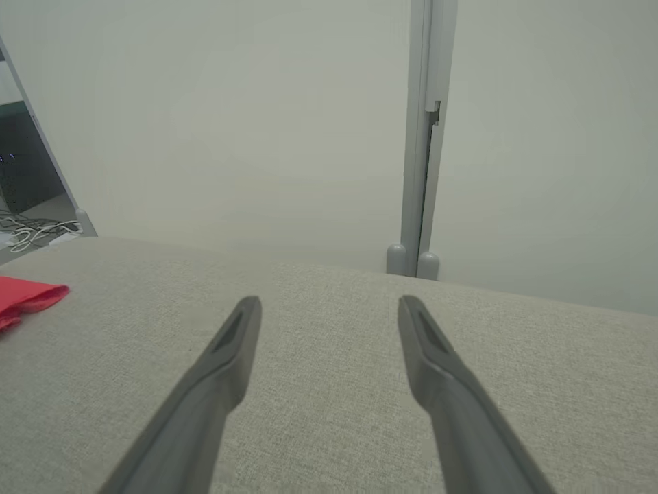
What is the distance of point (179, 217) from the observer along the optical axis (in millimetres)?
892

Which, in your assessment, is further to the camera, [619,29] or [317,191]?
[317,191]

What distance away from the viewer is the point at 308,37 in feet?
1.877

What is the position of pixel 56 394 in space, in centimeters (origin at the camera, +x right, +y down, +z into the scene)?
(-21.0, 11.3, 24.2)

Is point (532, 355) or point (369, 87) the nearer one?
point (532, 355)

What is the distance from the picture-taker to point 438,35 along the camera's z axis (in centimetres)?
49.9

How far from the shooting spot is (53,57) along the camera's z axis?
780 millimetres

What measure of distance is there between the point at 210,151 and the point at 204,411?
76.3cm

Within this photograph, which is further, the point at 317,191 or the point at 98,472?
the point at 317,191

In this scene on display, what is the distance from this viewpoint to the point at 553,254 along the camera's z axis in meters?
0.570

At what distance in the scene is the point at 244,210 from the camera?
2.611 feet

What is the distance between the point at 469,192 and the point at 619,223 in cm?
22.2

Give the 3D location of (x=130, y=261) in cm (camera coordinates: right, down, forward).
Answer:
(-26.7, 1.9, 44.6)

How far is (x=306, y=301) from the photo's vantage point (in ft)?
1.098

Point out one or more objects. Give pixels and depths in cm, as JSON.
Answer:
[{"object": "grey partition post", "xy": [421, 136], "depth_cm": 58.3}]

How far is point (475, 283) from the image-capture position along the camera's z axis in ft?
2.126

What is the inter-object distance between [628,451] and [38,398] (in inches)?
15.83

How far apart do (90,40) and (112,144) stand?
0.739 ft
